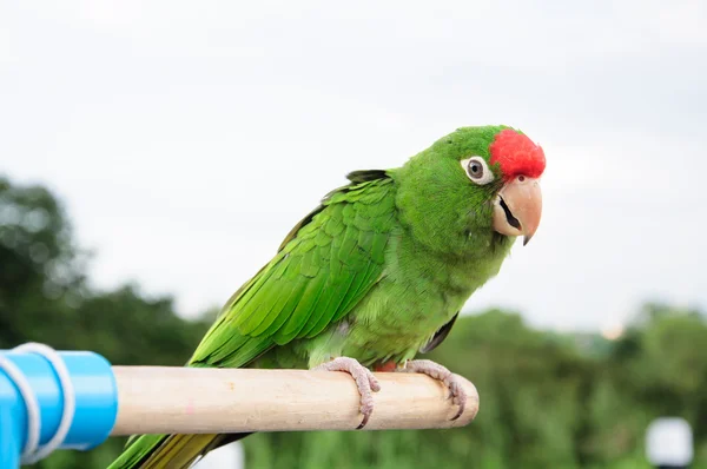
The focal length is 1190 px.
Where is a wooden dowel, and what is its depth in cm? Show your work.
Position in the image: (275, 402)
Edges: (119, 398), (476, 402)
Apparent size = sqrt((476 - 119)**2 + (402 - 398)**2) = 357 px
True size ~ 18.0 cm
Depth = focal length * true size / apparent size = 1190 * 18.0 / 357 = 60.0 cm
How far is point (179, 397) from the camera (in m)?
0.550
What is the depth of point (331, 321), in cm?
77.8
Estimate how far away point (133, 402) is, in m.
0.528
